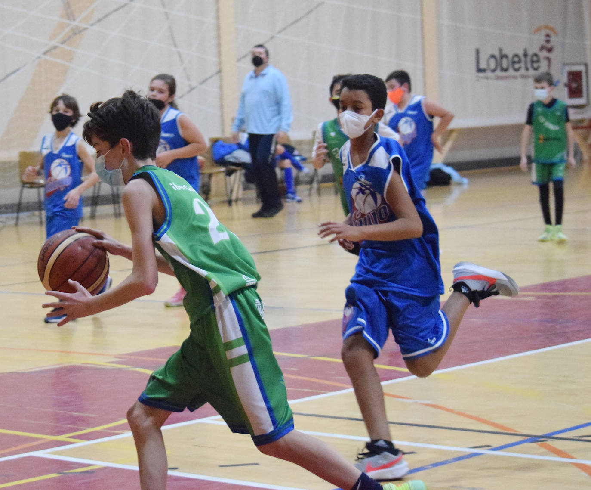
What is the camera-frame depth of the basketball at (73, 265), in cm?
652.8
